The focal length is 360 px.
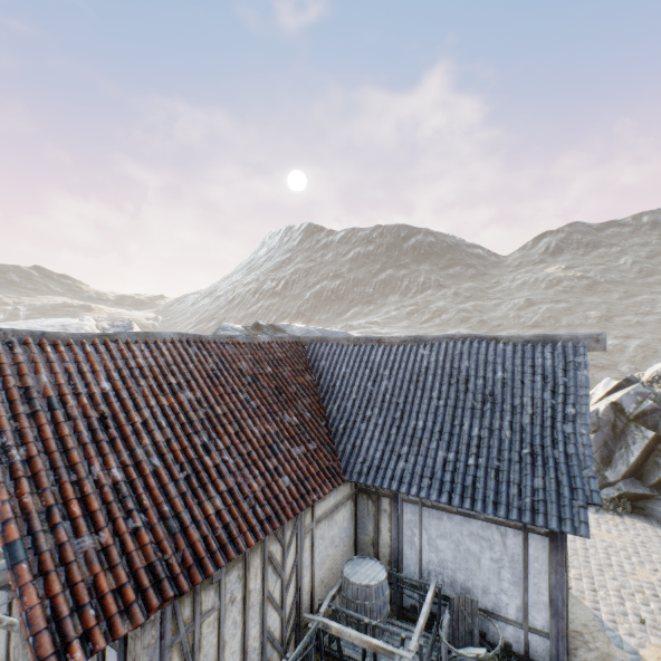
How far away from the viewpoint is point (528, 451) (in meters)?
6.56

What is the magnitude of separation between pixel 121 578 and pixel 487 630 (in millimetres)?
6917

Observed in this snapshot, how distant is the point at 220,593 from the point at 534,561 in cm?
559

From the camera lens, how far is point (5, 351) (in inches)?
198

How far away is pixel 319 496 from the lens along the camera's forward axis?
676 cm

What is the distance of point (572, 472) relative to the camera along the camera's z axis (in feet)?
20.0

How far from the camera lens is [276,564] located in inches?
231

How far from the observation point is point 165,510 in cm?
474

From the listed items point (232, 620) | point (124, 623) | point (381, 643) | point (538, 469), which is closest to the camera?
point (124, 623)

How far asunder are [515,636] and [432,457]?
3539 mm

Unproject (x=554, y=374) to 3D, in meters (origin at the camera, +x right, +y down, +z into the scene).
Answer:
(4.63, 0.93, 7.37)

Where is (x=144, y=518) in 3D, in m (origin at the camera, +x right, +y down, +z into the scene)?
(-2.36, 2.41, 4.56)

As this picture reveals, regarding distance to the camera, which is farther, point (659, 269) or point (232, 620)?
point (659, 269)

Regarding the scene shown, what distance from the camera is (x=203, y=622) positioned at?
4.65 meters

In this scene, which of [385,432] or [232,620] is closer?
[232,620]

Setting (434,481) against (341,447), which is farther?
(341,447)

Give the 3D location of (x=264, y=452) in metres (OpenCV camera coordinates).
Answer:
(-1.24, 2.32, 6.73)

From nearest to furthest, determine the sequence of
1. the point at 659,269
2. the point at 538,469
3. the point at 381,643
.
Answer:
the point at 381,643 < the point at 538,469 < the point at 659,269

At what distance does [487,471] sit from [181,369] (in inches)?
241

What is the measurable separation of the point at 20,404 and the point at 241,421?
131 inches

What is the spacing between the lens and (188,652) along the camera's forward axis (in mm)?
4410

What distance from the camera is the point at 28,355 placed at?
17.1 ft

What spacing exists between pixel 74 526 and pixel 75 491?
0.42 meters
